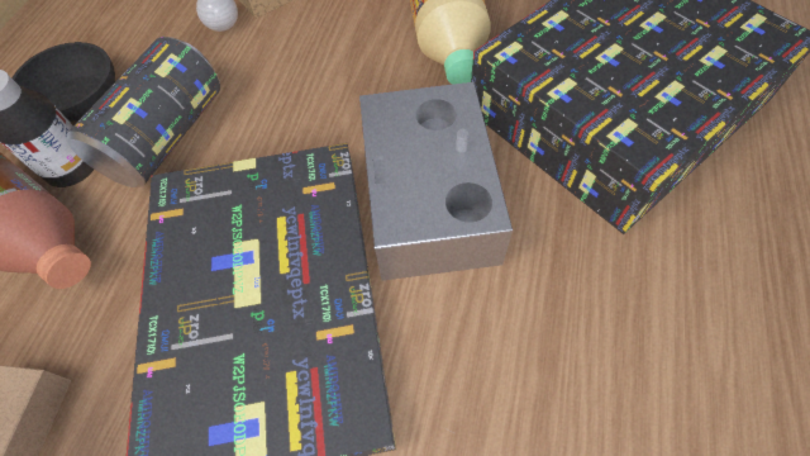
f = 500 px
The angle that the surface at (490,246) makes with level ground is 90°.
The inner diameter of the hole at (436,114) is 1.3 in.
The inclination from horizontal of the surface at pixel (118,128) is 31°.
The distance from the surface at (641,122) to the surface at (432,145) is 5.9 in.
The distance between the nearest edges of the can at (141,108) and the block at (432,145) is 5.6 in.
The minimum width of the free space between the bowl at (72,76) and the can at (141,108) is 1.2 in.
